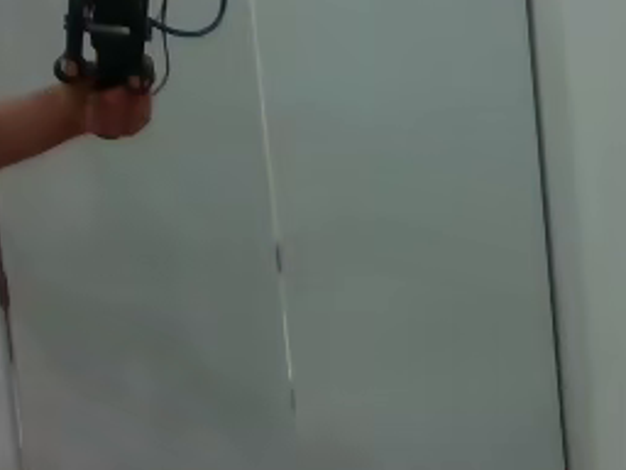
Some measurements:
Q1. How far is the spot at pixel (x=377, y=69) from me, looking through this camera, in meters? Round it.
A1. It's 2.07m away.

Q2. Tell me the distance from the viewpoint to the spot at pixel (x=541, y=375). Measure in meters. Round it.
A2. Somewhere near 2.10m.

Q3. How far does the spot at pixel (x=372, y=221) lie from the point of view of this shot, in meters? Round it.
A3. About 2.07m from the camera.

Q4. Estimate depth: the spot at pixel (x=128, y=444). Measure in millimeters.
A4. 2036mm or so.

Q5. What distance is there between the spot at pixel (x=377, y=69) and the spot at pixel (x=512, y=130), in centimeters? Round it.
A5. approx 21cm

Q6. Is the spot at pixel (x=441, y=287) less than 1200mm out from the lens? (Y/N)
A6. N.

